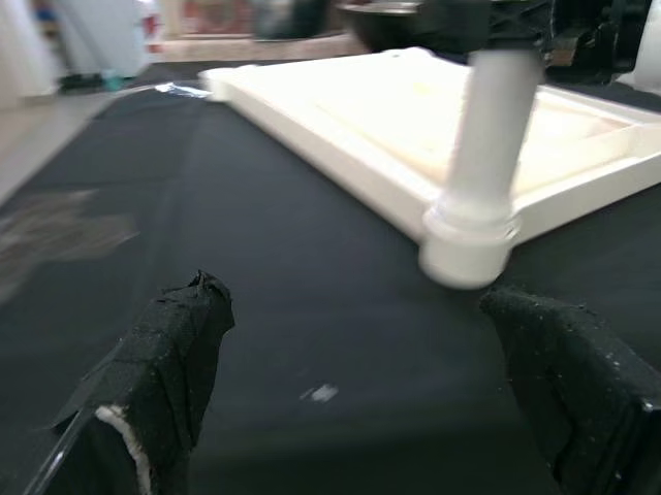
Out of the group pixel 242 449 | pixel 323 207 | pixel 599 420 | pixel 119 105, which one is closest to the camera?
pixel 599 420

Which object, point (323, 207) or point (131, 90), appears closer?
point (323, 207)

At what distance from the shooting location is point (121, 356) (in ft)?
0.220

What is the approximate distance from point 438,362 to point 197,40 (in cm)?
104.2

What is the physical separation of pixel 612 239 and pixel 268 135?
0.338 metres

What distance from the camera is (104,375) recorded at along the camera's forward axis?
0.063m

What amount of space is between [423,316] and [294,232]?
0.116 meters

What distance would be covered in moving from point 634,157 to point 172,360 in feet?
1.461

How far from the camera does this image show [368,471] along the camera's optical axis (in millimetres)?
168

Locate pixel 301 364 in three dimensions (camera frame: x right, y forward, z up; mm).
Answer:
(-18, 204, -56)

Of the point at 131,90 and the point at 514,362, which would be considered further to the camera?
the point at 131,90

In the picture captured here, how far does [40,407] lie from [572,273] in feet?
0.950

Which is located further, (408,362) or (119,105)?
(119,105)

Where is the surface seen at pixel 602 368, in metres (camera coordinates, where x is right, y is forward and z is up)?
(0.042, 0.067, -0.019)

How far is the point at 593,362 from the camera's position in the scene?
2.69 inches

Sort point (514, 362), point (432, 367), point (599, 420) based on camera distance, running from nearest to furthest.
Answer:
1. point (599, 420)
2. point (514, 362)
3. point (432, 367)

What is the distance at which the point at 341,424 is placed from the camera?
0.179 meters

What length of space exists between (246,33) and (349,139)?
83.6cm

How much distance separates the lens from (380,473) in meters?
0.169

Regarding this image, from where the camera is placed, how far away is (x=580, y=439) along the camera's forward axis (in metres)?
0.070

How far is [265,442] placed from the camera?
6.78 inches

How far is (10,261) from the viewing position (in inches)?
10.60

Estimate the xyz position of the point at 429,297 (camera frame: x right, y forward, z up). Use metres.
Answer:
(0.052, 0.243, -0.029)
